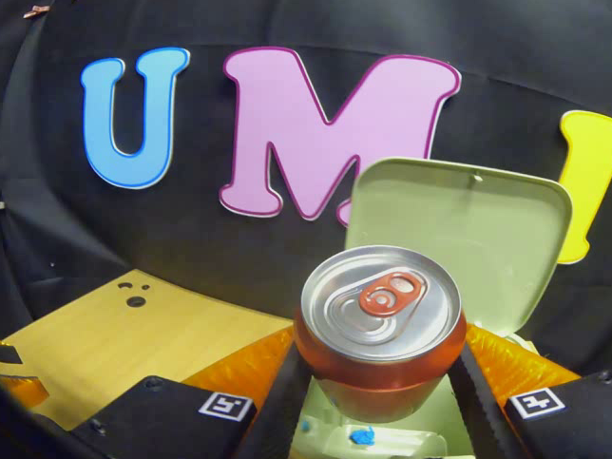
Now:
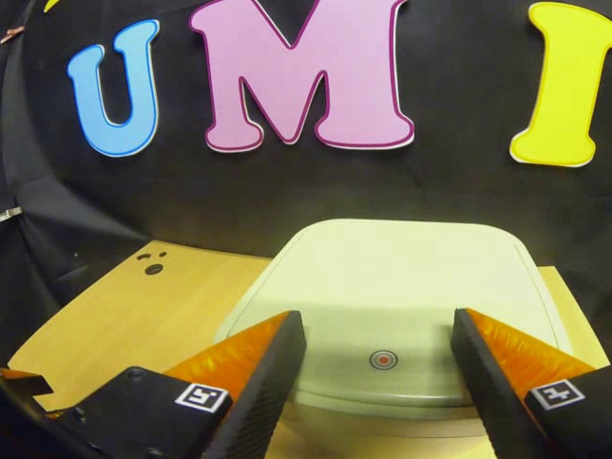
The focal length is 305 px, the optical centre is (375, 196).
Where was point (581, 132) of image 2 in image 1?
[579, 235]
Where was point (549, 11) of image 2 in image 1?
[579, 121]
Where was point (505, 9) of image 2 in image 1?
[540, 112]
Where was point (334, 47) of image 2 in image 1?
[372, 133]
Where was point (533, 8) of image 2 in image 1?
[566, 116]
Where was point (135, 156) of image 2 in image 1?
[137, 190]
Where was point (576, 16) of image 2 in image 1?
[601, 126]
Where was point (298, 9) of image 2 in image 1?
[343, 82]
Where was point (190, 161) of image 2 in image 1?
[196, 209]
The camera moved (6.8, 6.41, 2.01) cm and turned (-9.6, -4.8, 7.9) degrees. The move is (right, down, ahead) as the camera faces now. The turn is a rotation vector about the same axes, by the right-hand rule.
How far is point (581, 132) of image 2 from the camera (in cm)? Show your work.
In image 1: (579, 235)
Lens distortion: too large to triangulate
Estimated depth ≈ 39.0 cm
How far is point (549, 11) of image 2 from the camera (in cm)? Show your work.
In image 1: (579, 121)
Lens distortion: too large to triangulate
Estimated depth ≈ 29.4 cm
